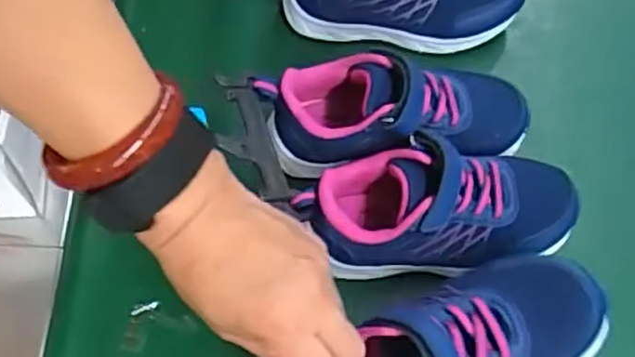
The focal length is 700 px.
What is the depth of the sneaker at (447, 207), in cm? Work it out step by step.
Edges: (310, 229), (567, 174)
True size parallel to the image plane ≈ 16.4 cm
Size in pixels = sqrt((567 - 310)^2 + (229 - 174)^2) = 263 px
Distance from the camera = focal length * true size / size in pixels = 700 * 16.4 / 263 = 43.7 cm
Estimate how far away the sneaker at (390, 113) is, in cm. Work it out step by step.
Edges: (269, 122), (522, 93)
True size parallel to the image plane ≈ 16.5 cm
Size in pixels = sqrt((522 - 269)^2 + (122 - 93)^2) = 255 px
Distance from the camera = focal length * true size / size in pixels = 700 * 16.5 / 255 = 45.3 cm
